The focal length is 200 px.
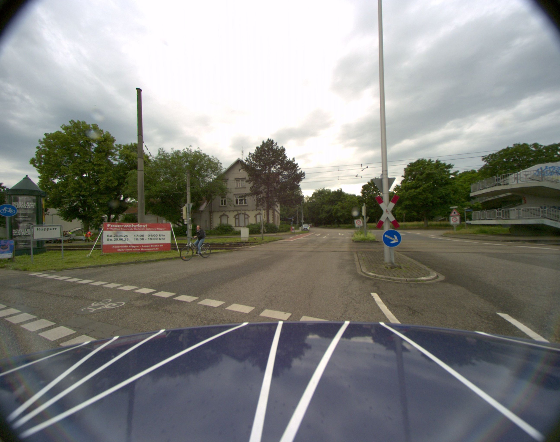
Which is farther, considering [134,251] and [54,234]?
[134,251]

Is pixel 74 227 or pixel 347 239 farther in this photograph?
pixel 74 227

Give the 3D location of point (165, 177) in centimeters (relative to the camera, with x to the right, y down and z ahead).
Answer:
(-1778, -703, 3023)

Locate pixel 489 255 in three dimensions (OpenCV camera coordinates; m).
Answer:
(10.30, 1.59, 9.72)

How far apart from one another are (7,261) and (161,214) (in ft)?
75.6

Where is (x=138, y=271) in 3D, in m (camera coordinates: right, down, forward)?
(-5.69, 1.92, 7.83)

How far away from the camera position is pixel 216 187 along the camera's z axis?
3535 cm

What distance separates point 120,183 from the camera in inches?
1561

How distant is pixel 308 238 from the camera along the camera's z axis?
22612mm

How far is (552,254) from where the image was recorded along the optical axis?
948 centimetres

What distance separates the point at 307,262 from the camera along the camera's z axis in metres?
8.73

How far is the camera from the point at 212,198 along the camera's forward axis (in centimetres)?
3513

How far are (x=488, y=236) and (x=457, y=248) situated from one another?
9.42m

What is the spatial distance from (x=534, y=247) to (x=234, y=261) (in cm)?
1759

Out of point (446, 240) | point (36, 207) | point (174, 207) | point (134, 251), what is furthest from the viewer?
point (174, 207)

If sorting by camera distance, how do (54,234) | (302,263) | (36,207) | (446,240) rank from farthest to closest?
1. (446,240)
2. (36,207)
3. (54,234)
4. (302,263)

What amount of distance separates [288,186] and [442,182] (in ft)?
91.1

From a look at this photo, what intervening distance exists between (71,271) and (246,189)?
32.7 metres

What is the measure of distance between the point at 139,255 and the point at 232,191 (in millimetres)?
28463

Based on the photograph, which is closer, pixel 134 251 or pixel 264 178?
pixel 134 251

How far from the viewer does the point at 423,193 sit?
34.5 metres

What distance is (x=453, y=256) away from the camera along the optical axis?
379 inches

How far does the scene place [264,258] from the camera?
10.2m
